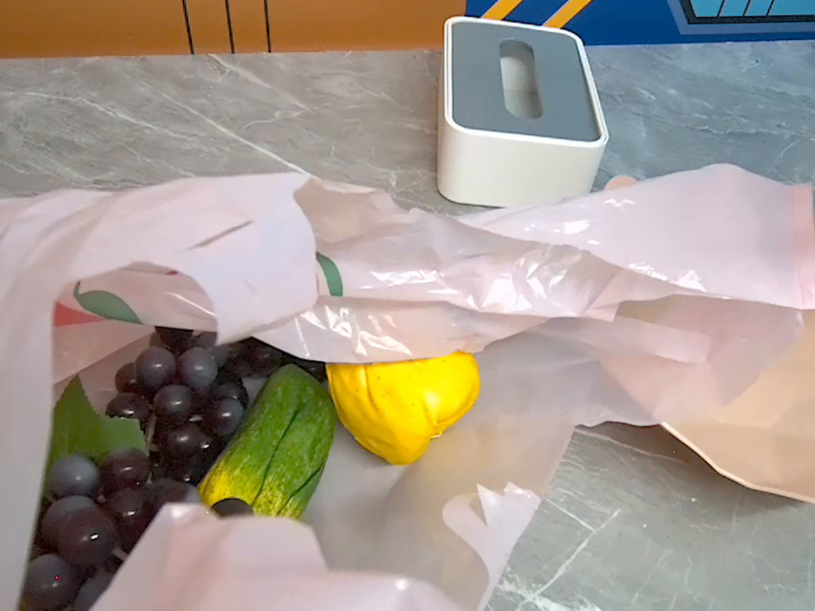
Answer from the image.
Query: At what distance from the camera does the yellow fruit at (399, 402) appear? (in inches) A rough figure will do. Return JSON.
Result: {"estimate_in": 11}
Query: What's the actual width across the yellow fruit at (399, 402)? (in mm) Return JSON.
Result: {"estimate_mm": 61}
